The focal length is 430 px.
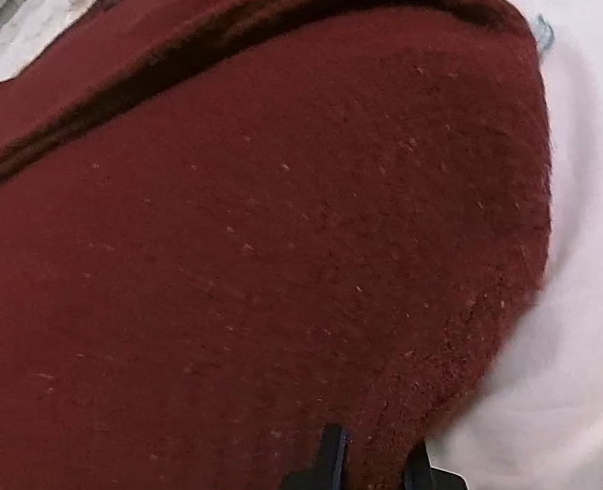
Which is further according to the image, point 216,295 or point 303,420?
point 216,295

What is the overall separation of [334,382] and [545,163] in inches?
3.78

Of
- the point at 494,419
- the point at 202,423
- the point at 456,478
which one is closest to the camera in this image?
the point at 456,478

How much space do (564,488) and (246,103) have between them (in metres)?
0.194

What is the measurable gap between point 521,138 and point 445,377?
0.082 meters

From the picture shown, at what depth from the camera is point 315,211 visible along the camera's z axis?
15.0 cm

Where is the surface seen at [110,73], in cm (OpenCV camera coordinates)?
(-12.8, -11.6, 25.0)

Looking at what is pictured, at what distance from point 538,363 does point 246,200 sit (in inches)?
4.61

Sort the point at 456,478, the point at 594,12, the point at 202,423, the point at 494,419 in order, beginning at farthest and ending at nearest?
the point at 594,12
the point at 202,423
the point at 494,419
the point at 456,478

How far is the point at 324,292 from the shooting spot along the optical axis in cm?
13.6

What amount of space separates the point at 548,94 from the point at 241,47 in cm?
15.8

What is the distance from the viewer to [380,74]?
0.169 m

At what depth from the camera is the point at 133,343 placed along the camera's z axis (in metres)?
0.159

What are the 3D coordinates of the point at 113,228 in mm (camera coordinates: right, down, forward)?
(-90, -11, 194)

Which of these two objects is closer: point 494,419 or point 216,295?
point 494,419

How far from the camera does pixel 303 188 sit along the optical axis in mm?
157

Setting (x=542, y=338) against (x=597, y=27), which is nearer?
(x=542, y=338)

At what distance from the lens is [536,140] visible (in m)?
0.124

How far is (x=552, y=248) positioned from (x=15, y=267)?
0.912 feet

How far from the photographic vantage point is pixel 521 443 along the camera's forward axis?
96 millimetres

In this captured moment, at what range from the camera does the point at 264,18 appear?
0.703 ft

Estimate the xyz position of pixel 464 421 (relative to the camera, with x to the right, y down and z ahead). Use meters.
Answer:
(0.045, 0.048, 0.106)

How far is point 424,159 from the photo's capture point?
14.1cm
